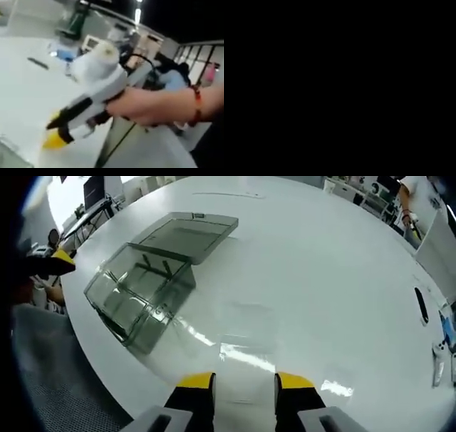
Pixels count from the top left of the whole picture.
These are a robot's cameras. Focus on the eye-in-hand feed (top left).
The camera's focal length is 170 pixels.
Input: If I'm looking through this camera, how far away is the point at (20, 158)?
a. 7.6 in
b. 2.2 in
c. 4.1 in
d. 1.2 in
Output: a
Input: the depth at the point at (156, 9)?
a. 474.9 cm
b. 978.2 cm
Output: a
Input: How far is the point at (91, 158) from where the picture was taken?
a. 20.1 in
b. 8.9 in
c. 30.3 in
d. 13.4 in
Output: d
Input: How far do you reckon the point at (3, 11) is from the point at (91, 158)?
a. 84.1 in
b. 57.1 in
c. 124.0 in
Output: b
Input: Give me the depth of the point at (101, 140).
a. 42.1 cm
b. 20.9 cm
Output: a
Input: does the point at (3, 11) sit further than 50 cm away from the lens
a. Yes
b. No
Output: a
